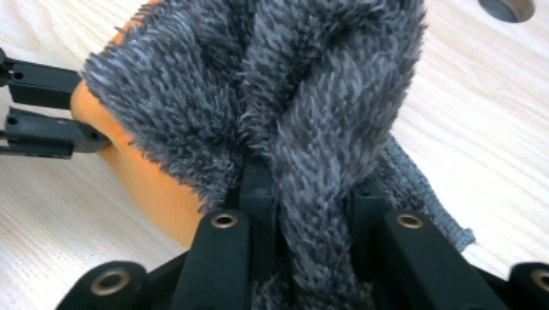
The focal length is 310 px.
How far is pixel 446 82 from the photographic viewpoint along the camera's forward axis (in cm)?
23.2

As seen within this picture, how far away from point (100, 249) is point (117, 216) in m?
0.019

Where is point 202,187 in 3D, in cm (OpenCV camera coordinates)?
(-2.1, 0.9, 9.0)

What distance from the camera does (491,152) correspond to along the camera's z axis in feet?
0.700

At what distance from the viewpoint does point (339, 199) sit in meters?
0.077

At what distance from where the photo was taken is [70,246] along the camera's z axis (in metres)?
0.172

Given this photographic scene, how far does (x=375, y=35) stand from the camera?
72 mm

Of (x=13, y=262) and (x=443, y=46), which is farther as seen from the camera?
(x=443, y=46)

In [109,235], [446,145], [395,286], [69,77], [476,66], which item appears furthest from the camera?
[476,66]

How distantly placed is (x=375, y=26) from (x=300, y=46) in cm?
1.8

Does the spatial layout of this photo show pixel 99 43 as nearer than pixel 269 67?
No

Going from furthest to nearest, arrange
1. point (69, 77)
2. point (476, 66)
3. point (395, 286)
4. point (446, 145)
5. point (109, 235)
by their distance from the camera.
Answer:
point (476, 66)
point (446, 145)
point (109, 235)
point (69, 77)
point (395, 286)

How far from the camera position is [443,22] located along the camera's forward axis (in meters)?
0.255

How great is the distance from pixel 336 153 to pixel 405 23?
0.111 feet

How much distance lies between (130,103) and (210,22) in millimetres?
30

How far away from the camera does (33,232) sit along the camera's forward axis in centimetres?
17.4

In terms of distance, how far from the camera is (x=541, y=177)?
209 mm

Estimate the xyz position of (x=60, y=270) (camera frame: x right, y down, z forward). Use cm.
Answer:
(-11.6, 6.3, 16.8)

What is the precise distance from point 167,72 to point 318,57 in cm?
3.9

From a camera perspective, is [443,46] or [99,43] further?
[443,46]

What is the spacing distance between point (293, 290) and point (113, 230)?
13.7cm

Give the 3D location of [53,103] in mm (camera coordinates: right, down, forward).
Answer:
(-113, -26, 156)

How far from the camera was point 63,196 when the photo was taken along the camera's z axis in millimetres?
182
